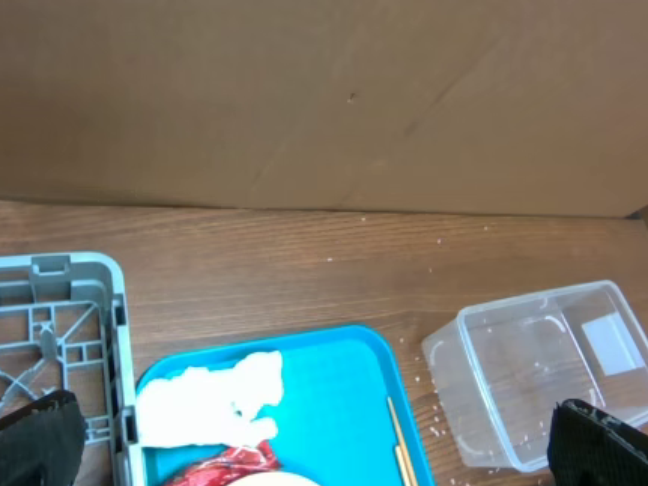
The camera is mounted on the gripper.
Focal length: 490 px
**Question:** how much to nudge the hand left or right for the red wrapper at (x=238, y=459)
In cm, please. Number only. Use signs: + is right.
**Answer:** -7.8

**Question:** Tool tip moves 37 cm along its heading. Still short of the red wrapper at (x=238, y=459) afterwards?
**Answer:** no

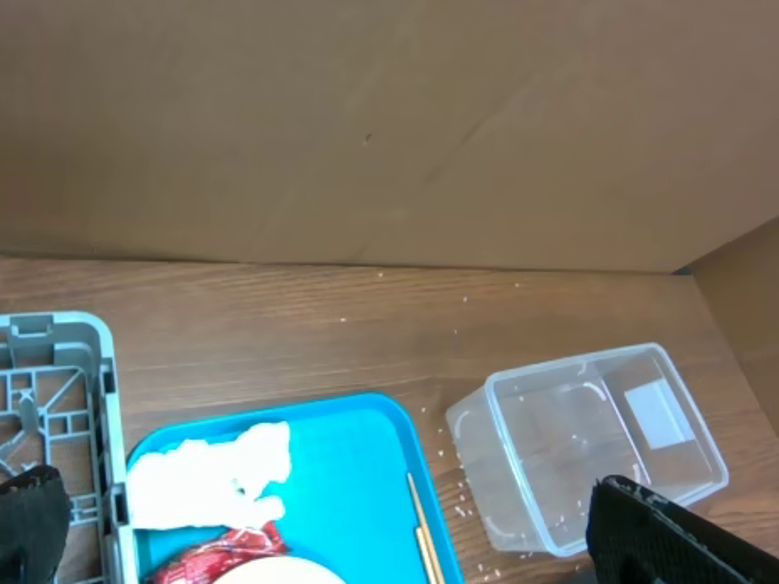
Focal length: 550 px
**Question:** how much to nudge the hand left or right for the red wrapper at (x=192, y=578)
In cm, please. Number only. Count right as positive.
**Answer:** -11.4

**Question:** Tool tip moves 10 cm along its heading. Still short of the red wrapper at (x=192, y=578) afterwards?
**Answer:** yes

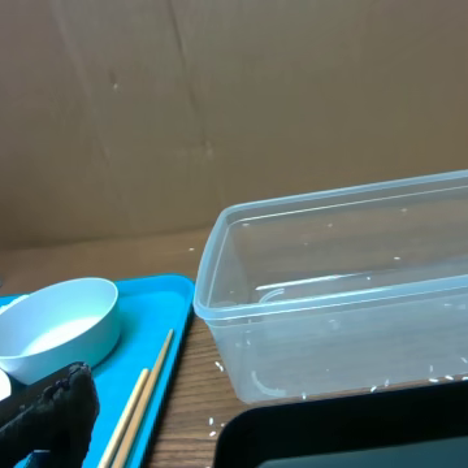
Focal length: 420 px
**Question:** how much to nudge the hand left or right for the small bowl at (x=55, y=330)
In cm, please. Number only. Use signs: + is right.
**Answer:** -25.8

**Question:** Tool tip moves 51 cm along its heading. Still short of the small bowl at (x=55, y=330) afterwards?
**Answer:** no

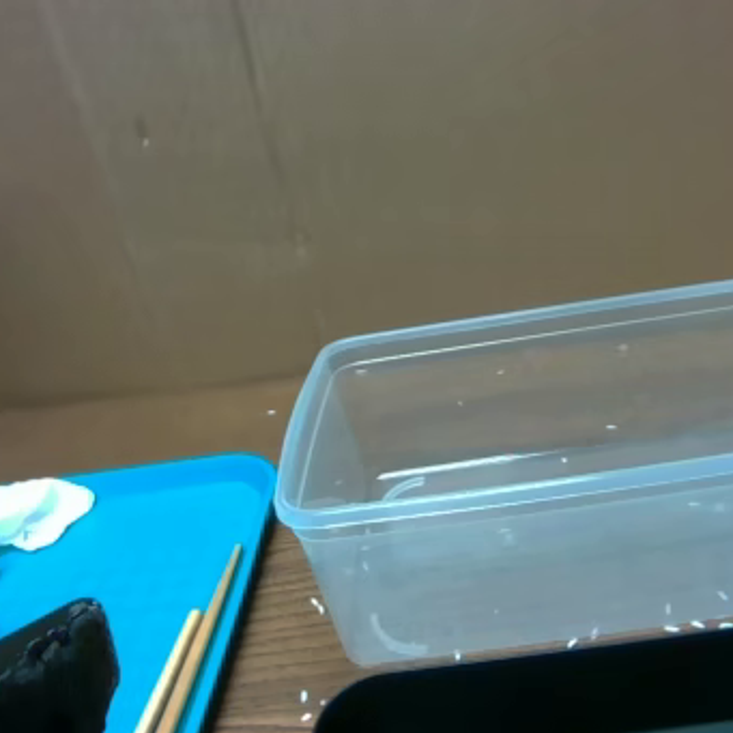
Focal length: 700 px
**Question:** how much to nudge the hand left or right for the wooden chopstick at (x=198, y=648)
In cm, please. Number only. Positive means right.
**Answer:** -12.2

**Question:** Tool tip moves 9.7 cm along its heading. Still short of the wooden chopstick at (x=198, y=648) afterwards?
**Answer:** yes

